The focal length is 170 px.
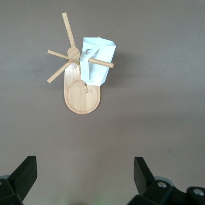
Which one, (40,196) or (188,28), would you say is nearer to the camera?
(188,28)

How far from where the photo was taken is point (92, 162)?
683 mm

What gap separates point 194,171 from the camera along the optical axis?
0.710 meters

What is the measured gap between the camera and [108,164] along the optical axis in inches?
27.05

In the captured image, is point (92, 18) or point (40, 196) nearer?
point (92, 18)

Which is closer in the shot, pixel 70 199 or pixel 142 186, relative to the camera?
pixel 142 186

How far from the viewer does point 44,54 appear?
612 millimetres

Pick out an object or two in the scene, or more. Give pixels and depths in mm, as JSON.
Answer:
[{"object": "cup", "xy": [102, 74], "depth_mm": 421}]

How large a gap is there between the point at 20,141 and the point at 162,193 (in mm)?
677

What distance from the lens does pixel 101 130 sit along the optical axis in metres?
0.664

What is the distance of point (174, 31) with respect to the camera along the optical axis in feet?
2.053

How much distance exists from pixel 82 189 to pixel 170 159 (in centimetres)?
39.4

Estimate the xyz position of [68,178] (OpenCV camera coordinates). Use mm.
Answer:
(-144, 321, 689)

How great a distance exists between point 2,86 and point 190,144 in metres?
0.790

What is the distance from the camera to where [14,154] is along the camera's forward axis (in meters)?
0.661

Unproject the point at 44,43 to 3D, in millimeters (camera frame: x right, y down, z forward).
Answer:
(-216, -220, 607)

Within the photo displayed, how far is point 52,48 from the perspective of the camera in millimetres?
611

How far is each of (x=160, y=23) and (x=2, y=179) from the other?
0.678m
